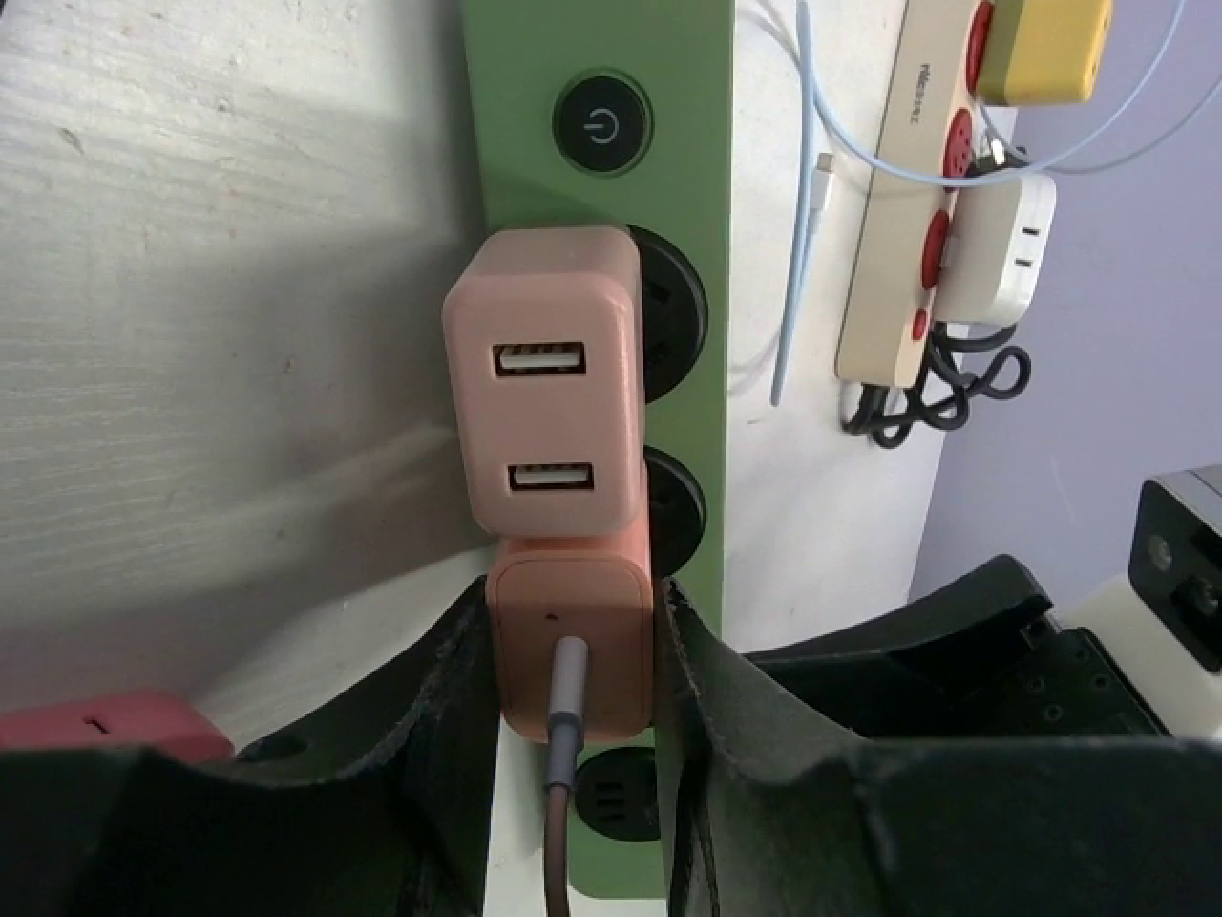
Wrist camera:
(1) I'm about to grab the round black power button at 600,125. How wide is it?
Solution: A grasp on the round black power button at 600,125 requires a jaw opening of about 1.6 cm.
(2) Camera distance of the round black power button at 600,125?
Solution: The camera's distance to the round black power button at 600,125 comes out to 12.6 cm.
